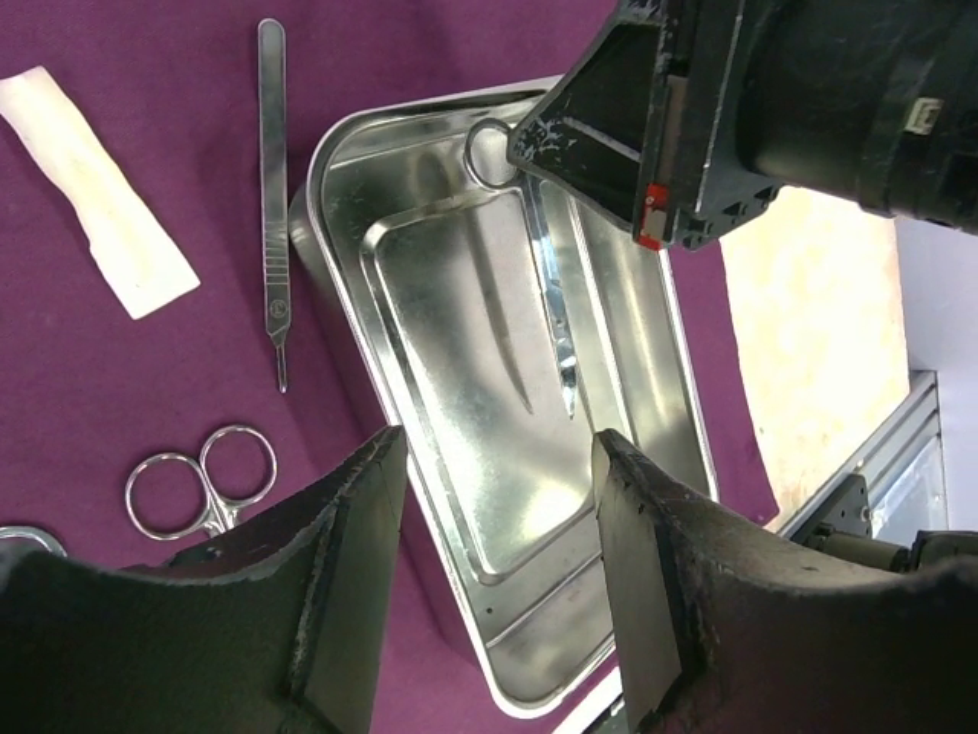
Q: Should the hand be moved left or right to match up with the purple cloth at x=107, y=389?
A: left
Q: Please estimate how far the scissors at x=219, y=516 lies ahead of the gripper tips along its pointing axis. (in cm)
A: 1.0 centimetres
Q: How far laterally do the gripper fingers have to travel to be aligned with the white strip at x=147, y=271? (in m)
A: left 0.112 metres
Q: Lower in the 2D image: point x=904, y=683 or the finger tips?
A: point x=904, y=683
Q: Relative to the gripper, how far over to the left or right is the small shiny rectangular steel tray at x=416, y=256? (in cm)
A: left 3.6 centimetres
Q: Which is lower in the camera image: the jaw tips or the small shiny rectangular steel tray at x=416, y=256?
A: the jaw tips
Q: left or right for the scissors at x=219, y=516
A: left
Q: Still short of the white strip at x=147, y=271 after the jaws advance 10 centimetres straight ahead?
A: no
